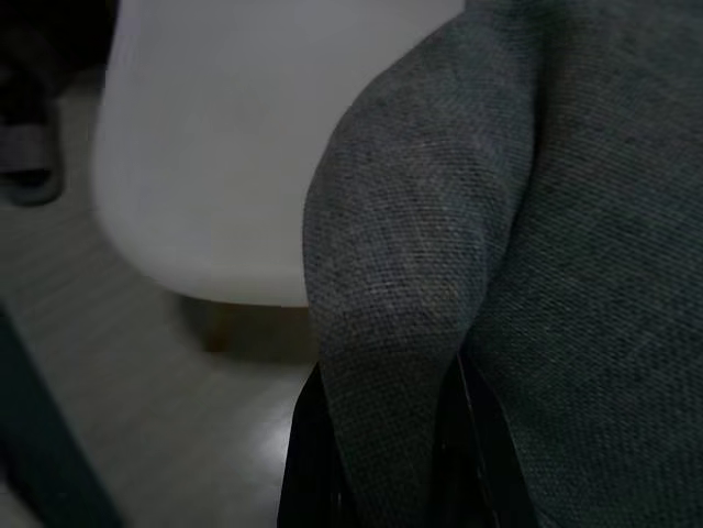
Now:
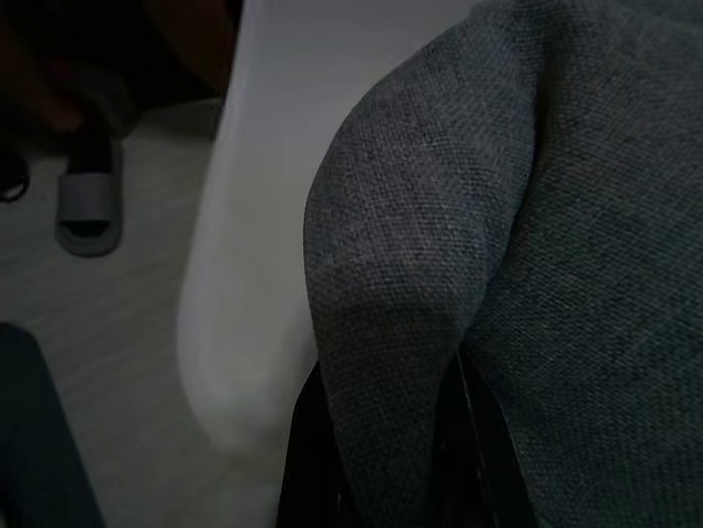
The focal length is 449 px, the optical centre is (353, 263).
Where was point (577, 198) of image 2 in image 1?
moved
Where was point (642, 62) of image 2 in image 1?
moved
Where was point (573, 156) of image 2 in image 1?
moved
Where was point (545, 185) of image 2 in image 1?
moved
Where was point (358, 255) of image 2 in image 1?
moved
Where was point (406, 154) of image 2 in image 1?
moved
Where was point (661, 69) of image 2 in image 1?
moved
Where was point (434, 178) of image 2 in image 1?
moved
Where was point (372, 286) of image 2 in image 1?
moved
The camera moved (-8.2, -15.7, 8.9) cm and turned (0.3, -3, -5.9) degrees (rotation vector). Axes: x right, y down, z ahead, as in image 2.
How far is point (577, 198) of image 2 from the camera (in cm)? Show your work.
Same point in image 1: it moved, so can't triangulate
Depth ≈ 8.0 cm
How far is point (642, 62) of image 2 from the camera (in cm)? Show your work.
Same point in image 1: it moved, so can't triangulate
Depth ≈ 8.2 cm
